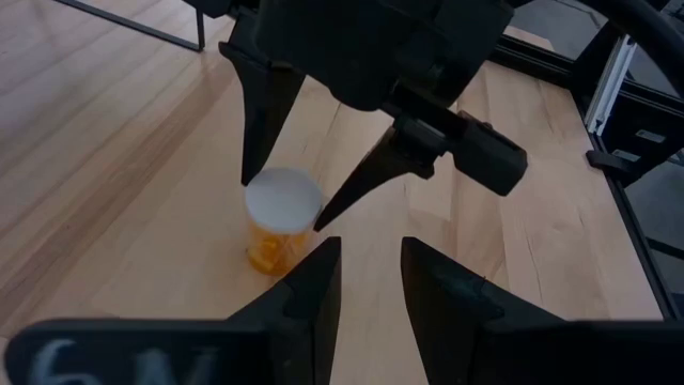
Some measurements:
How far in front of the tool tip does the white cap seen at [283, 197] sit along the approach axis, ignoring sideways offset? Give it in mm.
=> 92
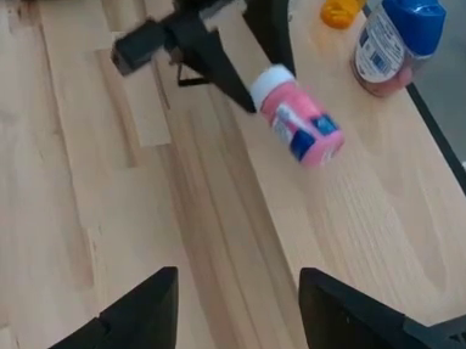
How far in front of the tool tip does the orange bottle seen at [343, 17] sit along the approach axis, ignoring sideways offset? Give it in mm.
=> 384
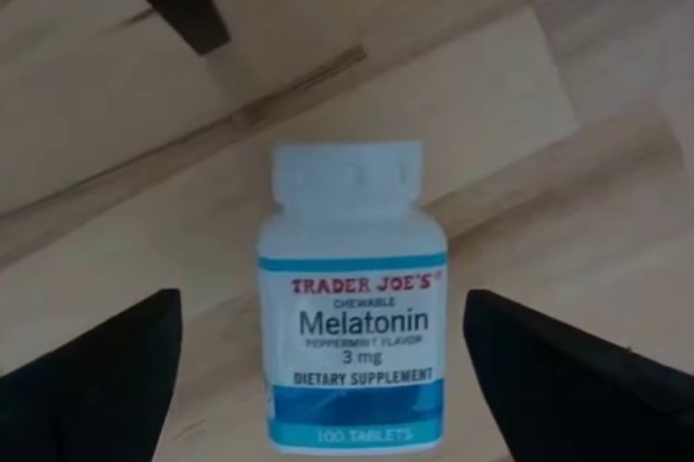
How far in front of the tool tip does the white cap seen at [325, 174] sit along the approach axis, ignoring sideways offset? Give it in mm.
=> 22
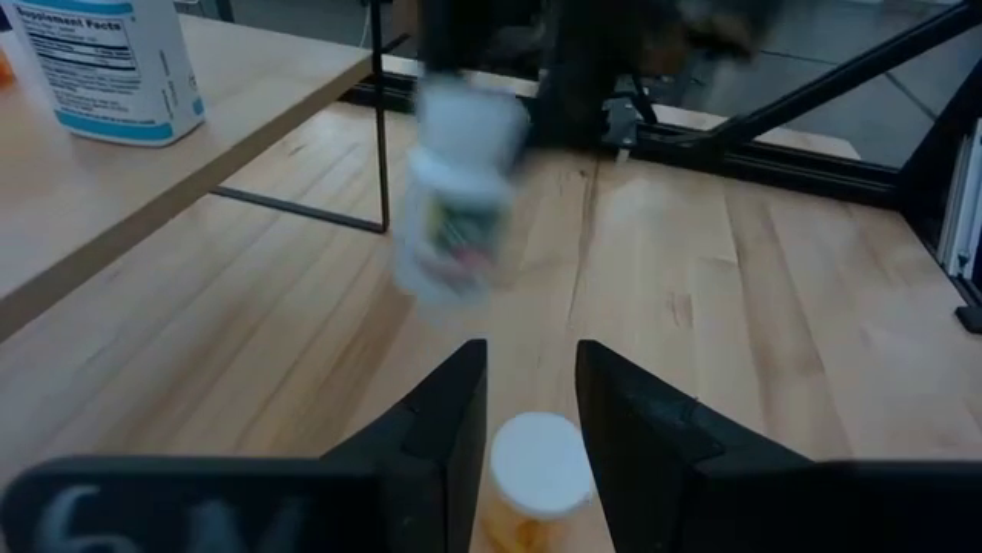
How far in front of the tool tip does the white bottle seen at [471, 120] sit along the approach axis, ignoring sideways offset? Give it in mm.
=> 108
